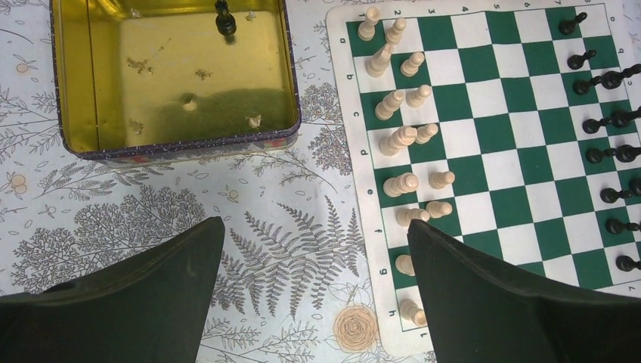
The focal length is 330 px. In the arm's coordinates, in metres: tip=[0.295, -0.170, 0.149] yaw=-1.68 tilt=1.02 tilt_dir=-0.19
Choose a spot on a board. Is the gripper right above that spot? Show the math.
Board: pixel (503, 106)
Spot straight below the gripper: (297, 229)
Gap right in the image: about 0.207 m
Gap up in the image: about 0.125 m
Image right, in the arm's axes = (cos(yaw), sin(yaw)) = (cos(-1.68), sin(-1.68)) = (-0.109, -0.994)
Image up, in the arm's axes = (-sin(yaw), cos(yaw)) = (0.994, -0.109)
Move = gap right * image right + gap up * image up = 0.207 * (-0.109, -0.994) + 0.125 * (0.994, -0.109) = (0.102, -0.219) m
Target = tip + move = (0.295, -0.170) + (0.102, -0.219) = (0.397, -0.389) m
Length of the move = sqrt(0.102^2 + (-0.219)^2) = 0.242 m
Lined up (within 0.02 m)? 0.242 >= 0.02, so no
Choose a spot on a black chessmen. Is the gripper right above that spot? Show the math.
Black chessmen: pixel (568, 24)
Spot straight below the gripper: (297, 229)
Gap right in the image: about 0.283 m
Gap up in the image: about 0.217 m
Image right, in the arm's axes = (cos(yaw), sin(yaw)) = (cos(-1.68), sin(-1.68)) = (-0.109, -0.994)
Image up, in the arm's axes = (-sin(yaw), cos(yaw)) = (0.994, -0.109)
Move = gap right * image right + gap up * image up = 0.283 * (-0.109, -0.994) + 0.217 * (0.994, -0.109) = (0.185, -0.305) m
Target = tip + move = (0.295, -0.170) + (0.185, -0.305) = (0.480, -0.475) m
Length of the move = sqrt(0.185^2 + (-0.305)^2) = 0.357 m
Lined up (within 0.02 m)? 0.357 >= 0.02, so no
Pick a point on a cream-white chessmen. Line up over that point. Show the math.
Cream-white chessmen: pixel (363, 28)
Spot straight below the gripper: (297, 229)
Gap right in the image: about 0.059 m
Gap up in the image: about 0.190 m
Image right, in the arm's axes = (cos(yaw), sin(yaw)) = (cos(-1.68), sin(-1.68)) = (-0.109, -0.994)
Image up, in the arm's axes = (-sin(yaw), cos(yaw)) = (0.994, -0.109)
Move = gap right * image right + gap up * image up = 0.059 * (-0.109, -0.994) + 0.190 * (0.994, -0.109) = (0.182, -0.079) m
Target = tip + move = (0.295, -0.170) + (0.182, -0.079) = (0.477, -0.249) m
Length of the move = sqrt(0.182^2 + (-0.079)^2) = 0.198 m
Lined up to begin with (within 0.02 m)? 0.198 >= 0.02, so no
